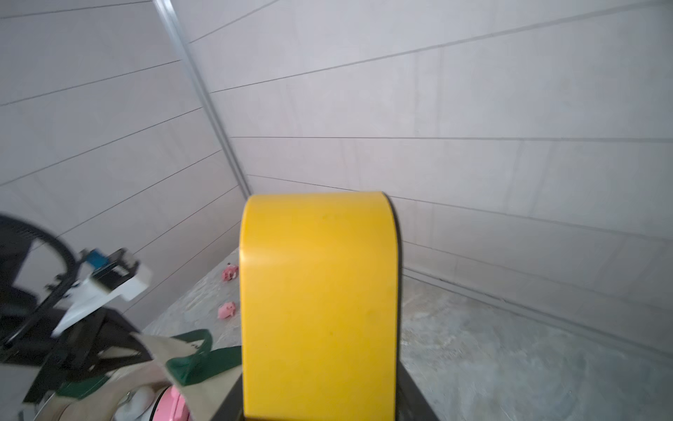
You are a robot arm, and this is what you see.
(1) Which has the larger distance to the camera, point x=419, y=76 or point x=290, y=390?
A) point x=419, y=76
B) point x=290, y=390
Solution: A) point x=419, y=76
(2) What's the distance from my viewpoint to point x=558, y=343?
A) 92 centimeters
B) 21 centimeters
C) 10 centimeters
D) 44 centimeters
Solution: D) 44 centimeters
(3) Please compare point x=95, y=308 and point x=285, y=63 and say which is nearer to the camera.
A) point x=95, y=308
B) point x=285, y=63
Solution: A) point x=95, y=308
(4) I need to know if point x=167, y=107 is closer than 100 centimeters to the camera.
A) Yes
B) No
Solution: A) Yes
(5) Camera distance of point x=408, y=115?
A) 27 centimeters
B) 44 centimeters
Solution: B) 44 centimeters
